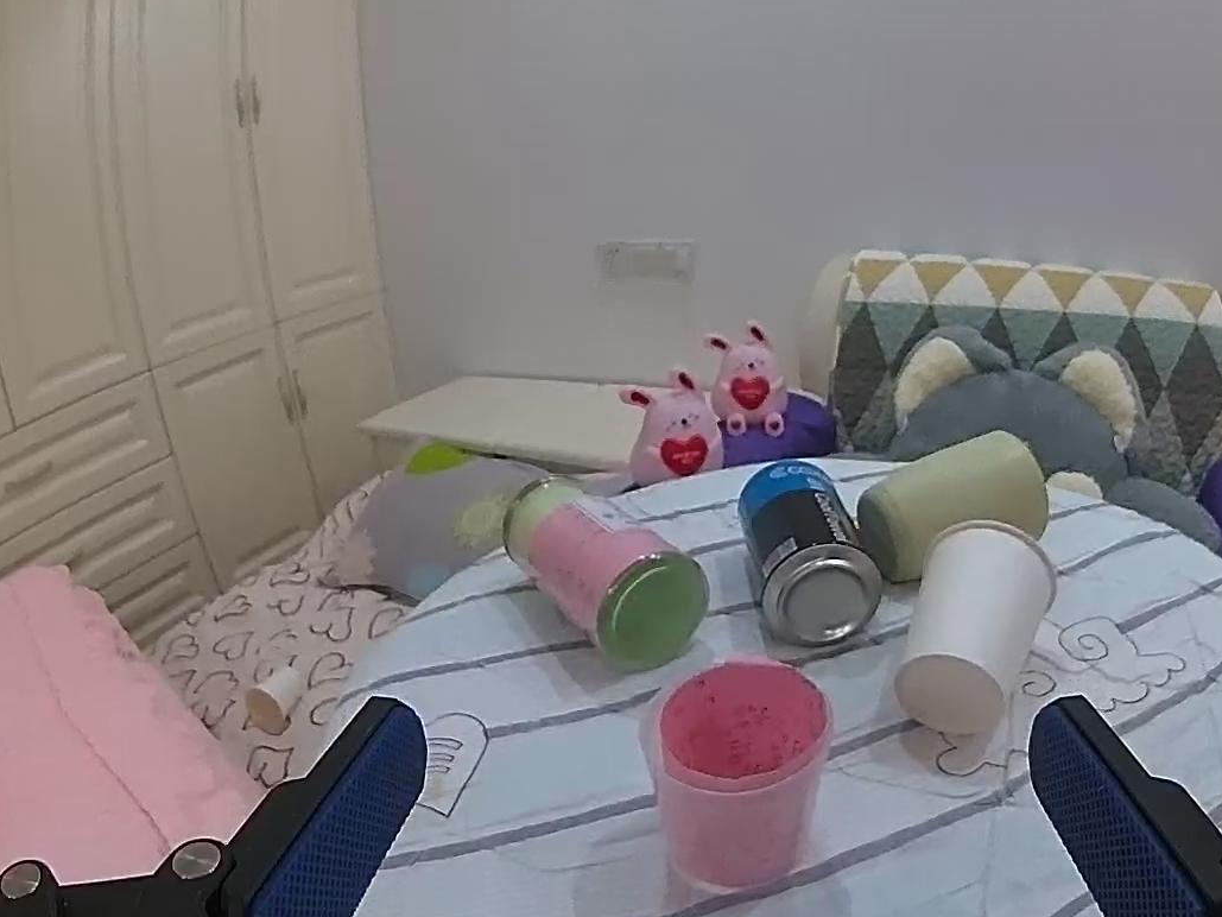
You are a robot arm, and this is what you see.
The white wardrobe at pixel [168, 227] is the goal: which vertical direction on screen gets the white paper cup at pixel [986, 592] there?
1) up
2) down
1

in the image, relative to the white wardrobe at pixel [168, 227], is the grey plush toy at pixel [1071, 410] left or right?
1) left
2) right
2

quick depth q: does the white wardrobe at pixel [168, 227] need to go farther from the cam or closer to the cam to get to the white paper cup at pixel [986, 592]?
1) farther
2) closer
2

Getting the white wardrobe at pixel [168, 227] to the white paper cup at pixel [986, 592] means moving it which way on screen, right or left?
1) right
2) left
1

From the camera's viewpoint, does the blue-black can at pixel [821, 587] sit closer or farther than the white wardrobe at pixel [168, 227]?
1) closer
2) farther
1

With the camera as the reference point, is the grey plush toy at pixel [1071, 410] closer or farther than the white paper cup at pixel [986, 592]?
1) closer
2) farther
2

